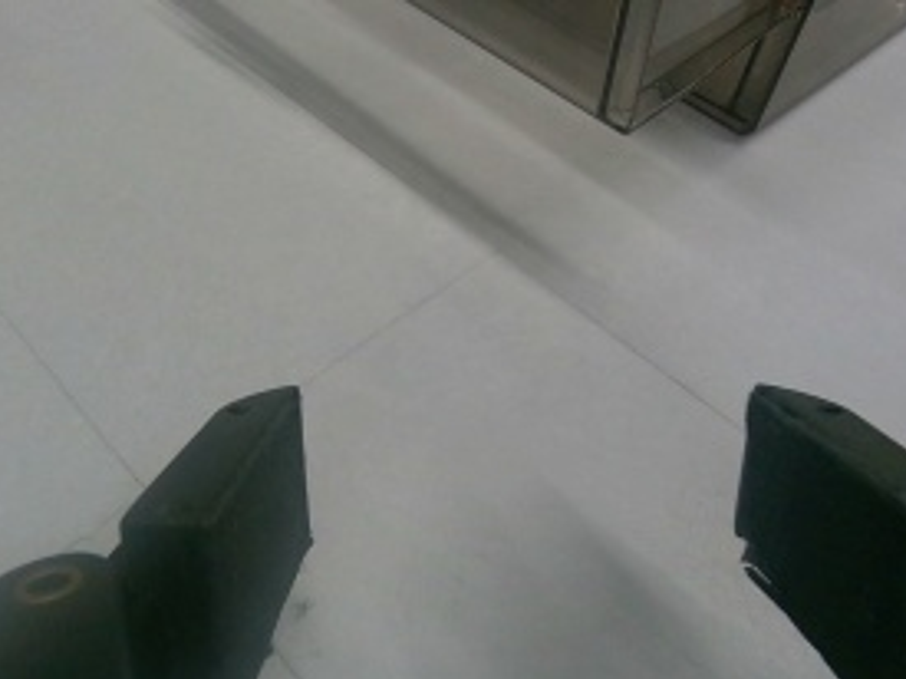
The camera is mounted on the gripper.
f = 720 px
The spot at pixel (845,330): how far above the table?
Approx. 0.0 cm.

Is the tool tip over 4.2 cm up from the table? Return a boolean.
False.

